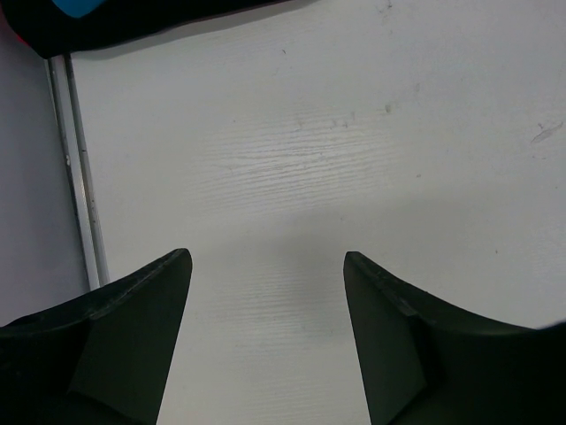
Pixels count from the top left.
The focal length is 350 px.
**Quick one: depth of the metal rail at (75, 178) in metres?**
0.341 metres

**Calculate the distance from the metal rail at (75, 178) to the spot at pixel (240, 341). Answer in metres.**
0.228 metres

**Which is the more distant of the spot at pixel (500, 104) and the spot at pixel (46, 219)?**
The spot at pixel (46, 219)

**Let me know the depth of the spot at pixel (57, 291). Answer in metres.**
0.328 metres

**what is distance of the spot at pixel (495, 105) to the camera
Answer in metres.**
0.285 metres

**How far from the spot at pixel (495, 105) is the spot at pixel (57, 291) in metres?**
0.429 metres

